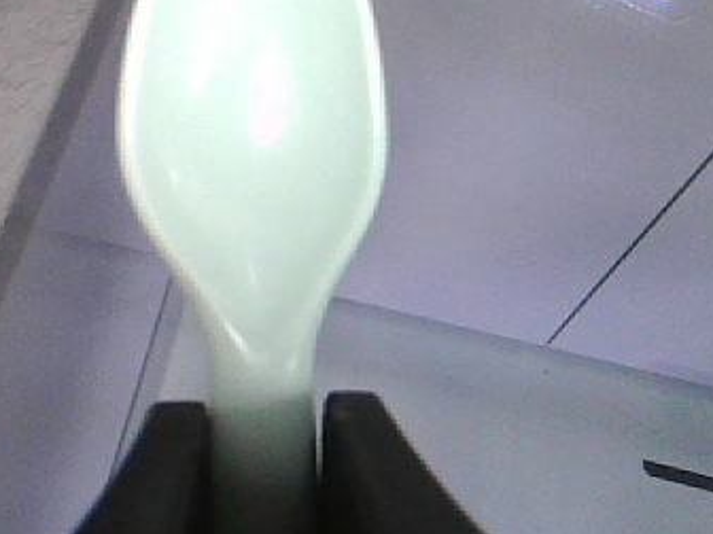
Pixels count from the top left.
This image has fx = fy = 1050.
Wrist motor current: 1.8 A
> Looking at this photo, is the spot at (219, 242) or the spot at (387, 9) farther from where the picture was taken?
spot at (387, 9)
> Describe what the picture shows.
A pale green spoon is held upright between dark gripper fingers, in front of smooth, pale, purplish-grey surfaces with thin dark lines.
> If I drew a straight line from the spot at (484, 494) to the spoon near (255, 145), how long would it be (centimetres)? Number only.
105.7
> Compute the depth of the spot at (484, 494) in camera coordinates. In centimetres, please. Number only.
115.1
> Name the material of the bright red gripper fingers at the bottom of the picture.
The fingers are black, not red.
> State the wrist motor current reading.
1.8 A
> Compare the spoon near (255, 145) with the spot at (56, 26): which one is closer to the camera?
spoon near (255, 145)
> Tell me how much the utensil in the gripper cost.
I can't tell its price from a photo.
